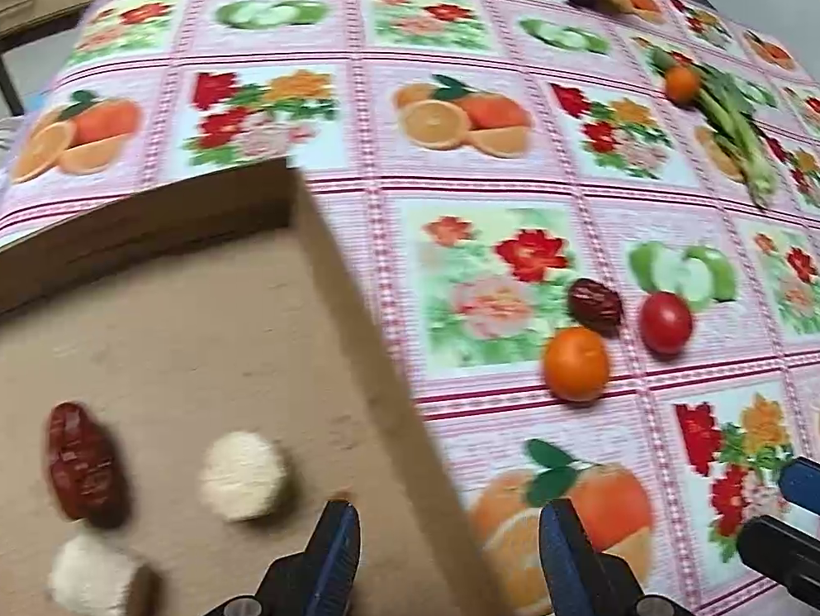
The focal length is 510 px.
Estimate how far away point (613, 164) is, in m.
0.305
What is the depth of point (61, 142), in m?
0.211
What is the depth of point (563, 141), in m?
0.302
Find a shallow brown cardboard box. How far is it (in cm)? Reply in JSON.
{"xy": [205, 308], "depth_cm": 20.5}
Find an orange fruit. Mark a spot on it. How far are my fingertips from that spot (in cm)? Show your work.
Where the fingertips would meet: at (447, 515), depth ≈ 13.1 cm
Orange fruit: at (576, 367), depth ≈ 21.9 cm
Ahead = object depth - fingertip depth = 21.9 - 13.1 = 8.8 cm
Right of the fingertips ≈ 5.7 cm
Down from the fingertips ≈ -4.1 cm
Total distance = sqrt(ahead^2 + right^2 + down^2) = sqrt(8.8^2 + 5.7^2 + (-4.1)^2) = 11.3 cm
